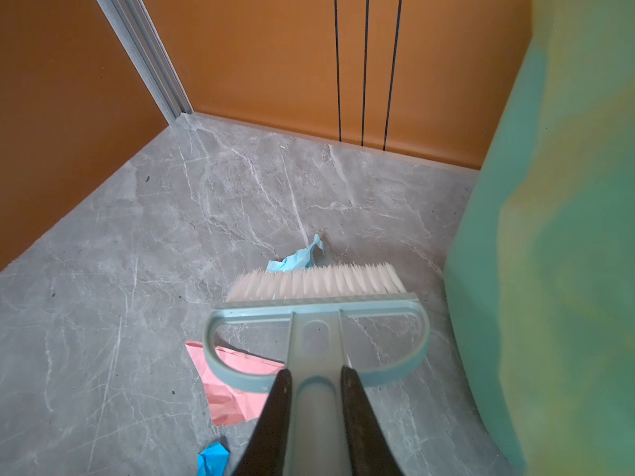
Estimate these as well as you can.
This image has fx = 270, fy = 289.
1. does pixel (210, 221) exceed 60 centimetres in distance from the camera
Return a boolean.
False
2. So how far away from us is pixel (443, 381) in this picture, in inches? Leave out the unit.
8.7
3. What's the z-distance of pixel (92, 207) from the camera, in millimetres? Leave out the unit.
382
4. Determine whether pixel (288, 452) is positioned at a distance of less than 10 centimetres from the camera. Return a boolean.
True
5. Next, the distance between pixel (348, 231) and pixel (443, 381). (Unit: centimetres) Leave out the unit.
16.2
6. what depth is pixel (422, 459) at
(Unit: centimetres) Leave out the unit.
19.6
